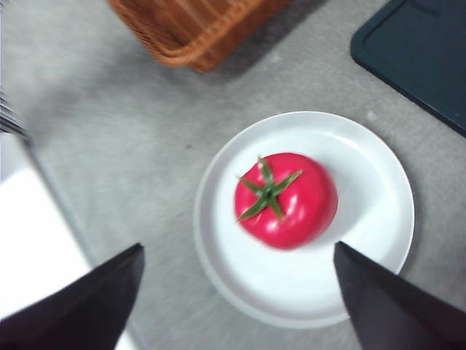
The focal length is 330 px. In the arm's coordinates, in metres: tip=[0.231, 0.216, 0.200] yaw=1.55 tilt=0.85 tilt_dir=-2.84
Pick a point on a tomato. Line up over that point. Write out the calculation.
Tomato: at (285, 199)
Spot straight below the gripper: (306, 291)
Offset right in the picture ≈ -0.002 m
Offset up in the picture ≈ 0.059 m
Picture right, in the arm's axes = (cos(yaw), sin(yaw)) = (cos(1.55), sin(1.55)) = (0.021, 1.000)
Picture up, in the arm's axes = (-sin(yaw), cos(yaw)) = (-1.000, 0.021)
Move = offset right × picture right + offset up × picture up = -0.002 × (0.021, 1.000) + 0.059 × (-1.000, 0.021) = (-0.059, -0.001) m
Goal = tip + move = (0.231, 0.216) + (-0.059, -0.001) = (0.172, 0.215) m
Length of the move = √((-0.059)² + (-0.001)²) = 0.059 m
Lined up to begin with (within 0.02 m)? 0.059 ≥ 0.02, so no
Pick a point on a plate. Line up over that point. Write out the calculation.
Plate: at (378, 218)
Spot straight below the gripper: (306, 291)
Offset right in the picture ≈ 0.064 m
Offset up in the picture ≈ 0.056 m
Picture right, in the arm's axes = (cos(yaw), sin(yaw)) = (cos(1.55), sin(1.55)) = (0.021, 1.000)
Picture up, in the arm's axes = (-sin(yaw), cos(yaw)) = (-1.000, 0.021)
Move = offset right × picture right + offset up × picture up = 0.064 × (0.021, 1.000) + 0.056 × (-1.000, 0.021) = (-0.055, 0.065) m
Goal = tip + move = (0.231, 0.216) + (-0.055, 0.065) = (0.176, 0.281) m
Length of the move = √((-0.055)² + 0.065²) = 0.085 m
Lined up to begin with (within 0.02 m)? 0.085 ≥ 0.02, so no
